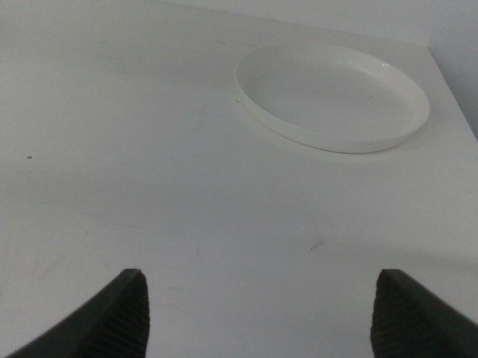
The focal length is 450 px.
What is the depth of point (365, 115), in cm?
42.1
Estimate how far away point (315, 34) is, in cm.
57.0
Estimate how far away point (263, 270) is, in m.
0.267
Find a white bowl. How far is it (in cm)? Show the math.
Position in the image: (331, 94)
Edges: (235, 70), (424, 124)
Apparent size = √((424 - 235)² + (124 - 70)²) = 197 px
True size ≈ 18.0 cm
Depth = focal length × true size / apparent size = 450 × 18.0 / 197 = 41.1 cm
